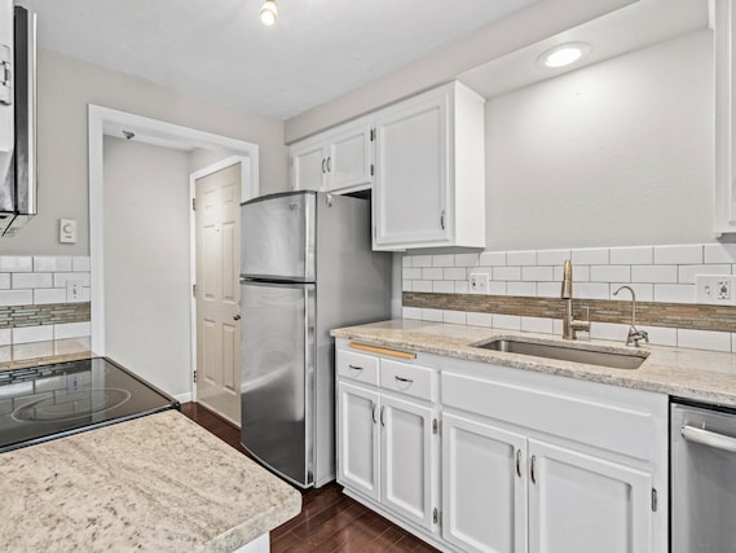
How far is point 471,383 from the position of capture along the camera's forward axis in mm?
1578

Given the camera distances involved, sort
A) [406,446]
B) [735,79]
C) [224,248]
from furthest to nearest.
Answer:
[224,248] > [406,446] > [735,79]

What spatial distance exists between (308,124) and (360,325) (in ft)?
4.88

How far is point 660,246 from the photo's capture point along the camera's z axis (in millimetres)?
1719

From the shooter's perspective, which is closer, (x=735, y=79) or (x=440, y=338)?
(x=735, y=79)

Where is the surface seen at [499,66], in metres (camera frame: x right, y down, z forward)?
(0.61, -0.97, 1.92)

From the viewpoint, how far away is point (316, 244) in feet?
6.97

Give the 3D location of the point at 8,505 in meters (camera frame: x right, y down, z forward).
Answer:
(-0.50, 0.32, 0.54)

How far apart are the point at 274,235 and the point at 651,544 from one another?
199 centimetres

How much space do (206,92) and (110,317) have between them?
6.13 ft

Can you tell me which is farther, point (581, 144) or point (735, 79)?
point (581, 144)

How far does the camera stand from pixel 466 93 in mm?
2112

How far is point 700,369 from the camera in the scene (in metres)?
1.30

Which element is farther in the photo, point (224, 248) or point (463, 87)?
point (224, 248)

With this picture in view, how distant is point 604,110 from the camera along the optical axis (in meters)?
1.87

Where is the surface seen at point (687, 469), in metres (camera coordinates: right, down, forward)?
(0.87, 0.53, 1.15)

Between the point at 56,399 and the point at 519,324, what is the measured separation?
190cm

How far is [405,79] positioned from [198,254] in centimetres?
232

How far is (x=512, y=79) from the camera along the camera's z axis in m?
2.03

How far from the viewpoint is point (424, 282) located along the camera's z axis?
8.15ft

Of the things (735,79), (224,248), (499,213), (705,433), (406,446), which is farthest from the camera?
(224,248)

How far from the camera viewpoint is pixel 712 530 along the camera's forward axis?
3.66ft

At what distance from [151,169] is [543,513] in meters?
3.54
